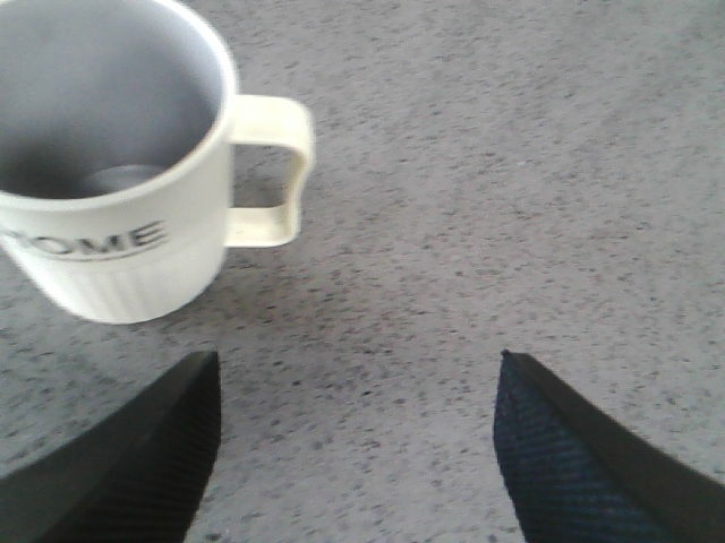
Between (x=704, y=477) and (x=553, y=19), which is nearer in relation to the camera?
(x=704, y=477)

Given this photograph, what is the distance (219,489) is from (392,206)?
0.479 feet

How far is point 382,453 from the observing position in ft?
0.729

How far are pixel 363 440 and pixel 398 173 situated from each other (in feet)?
0.431

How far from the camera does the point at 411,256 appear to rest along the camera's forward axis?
0.263 m

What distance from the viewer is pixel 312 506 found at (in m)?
0.208

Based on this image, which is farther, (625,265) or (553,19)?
(553,19)

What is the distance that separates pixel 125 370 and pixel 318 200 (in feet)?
0.369

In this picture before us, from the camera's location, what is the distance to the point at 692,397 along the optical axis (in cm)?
25.9

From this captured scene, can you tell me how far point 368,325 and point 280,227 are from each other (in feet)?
0.188

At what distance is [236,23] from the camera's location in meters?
0.305

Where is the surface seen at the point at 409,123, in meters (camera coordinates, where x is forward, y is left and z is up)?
(0.298, -0.027, 0.072)

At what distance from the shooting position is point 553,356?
0.835 ft

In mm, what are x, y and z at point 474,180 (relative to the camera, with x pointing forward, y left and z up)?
(290, -60, 41)

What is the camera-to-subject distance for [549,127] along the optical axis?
315 millimetres

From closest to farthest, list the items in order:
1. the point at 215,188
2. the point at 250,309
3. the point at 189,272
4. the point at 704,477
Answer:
the point at 704,477, the point at 215,188, the point at 189,272, the point at 250,309

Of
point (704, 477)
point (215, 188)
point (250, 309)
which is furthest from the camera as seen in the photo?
point (250, 309)

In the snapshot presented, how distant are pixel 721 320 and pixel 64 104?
0.311 meters

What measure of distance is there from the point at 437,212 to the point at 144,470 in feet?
0.713

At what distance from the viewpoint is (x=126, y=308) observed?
207mm

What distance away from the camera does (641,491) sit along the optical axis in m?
0.067

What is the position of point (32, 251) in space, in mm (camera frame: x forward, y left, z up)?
(163, 95, 2)

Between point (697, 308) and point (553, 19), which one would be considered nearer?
point (697, 308)
